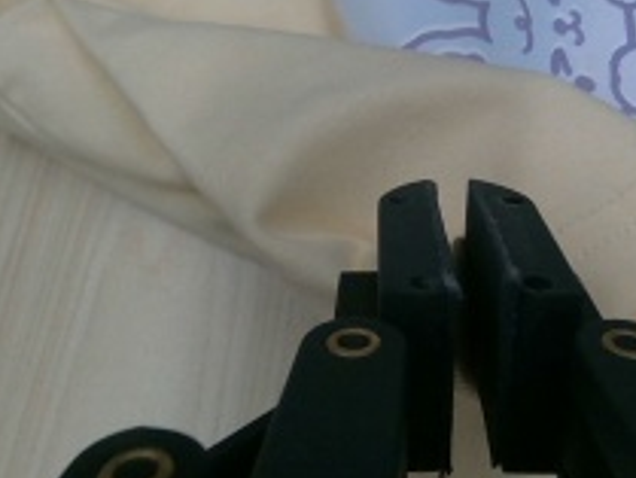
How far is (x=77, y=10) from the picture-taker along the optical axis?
0.199 m

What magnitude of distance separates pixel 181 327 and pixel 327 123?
72mm

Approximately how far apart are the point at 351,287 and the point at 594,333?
35 millimetres

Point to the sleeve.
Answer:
[251,114]

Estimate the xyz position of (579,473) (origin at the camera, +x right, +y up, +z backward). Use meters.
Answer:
(0.030, -0.027, -0.075)

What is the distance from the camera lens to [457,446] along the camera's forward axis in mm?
158

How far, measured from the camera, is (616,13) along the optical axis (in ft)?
0.552

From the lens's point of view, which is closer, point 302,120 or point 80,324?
point 302,120

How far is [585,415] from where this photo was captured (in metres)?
0.068

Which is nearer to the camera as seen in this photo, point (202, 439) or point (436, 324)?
point (436, 324)

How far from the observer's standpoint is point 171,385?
0.598 feet

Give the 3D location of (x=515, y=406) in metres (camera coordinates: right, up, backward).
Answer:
(0.024, -0.020, -0.080)

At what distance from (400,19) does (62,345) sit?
131mm

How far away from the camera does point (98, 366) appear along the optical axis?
0.189m

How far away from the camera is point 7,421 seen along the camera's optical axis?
19.3 cm

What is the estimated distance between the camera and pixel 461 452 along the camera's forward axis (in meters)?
0.158

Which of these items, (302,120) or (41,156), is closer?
(302,120)
